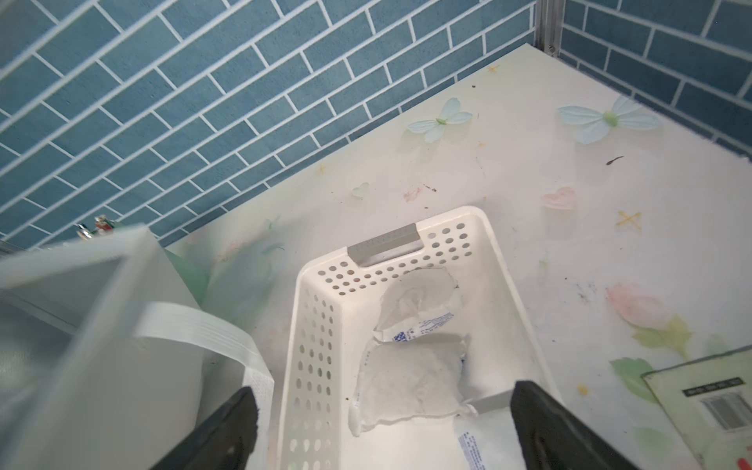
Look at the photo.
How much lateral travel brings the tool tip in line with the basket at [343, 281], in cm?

It's 4.8 cm left.

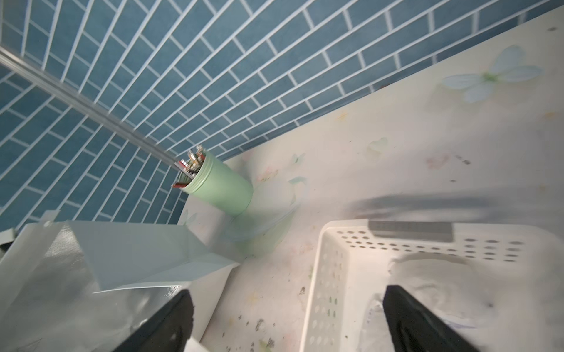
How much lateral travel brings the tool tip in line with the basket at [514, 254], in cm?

It's 22.4 cm right.

